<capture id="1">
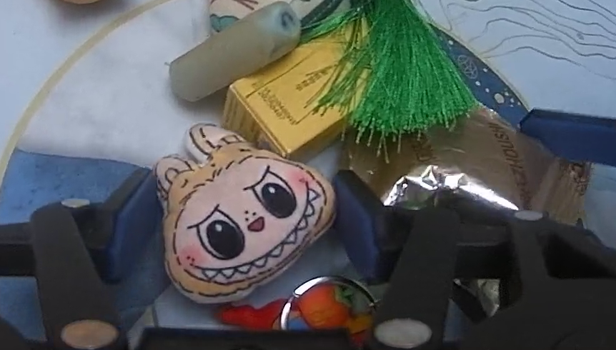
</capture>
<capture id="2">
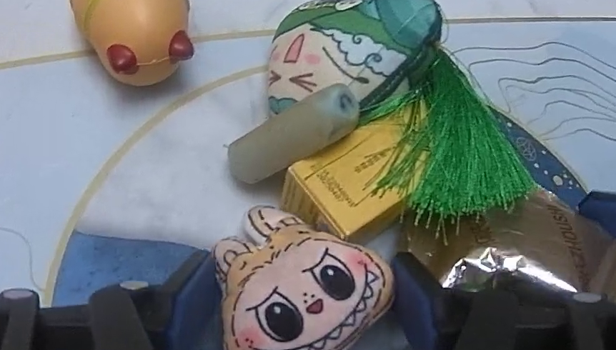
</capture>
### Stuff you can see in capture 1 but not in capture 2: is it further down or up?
Down.

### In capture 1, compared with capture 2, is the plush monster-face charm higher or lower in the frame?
Higher.

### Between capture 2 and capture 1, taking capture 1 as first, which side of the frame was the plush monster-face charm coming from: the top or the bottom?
The top.

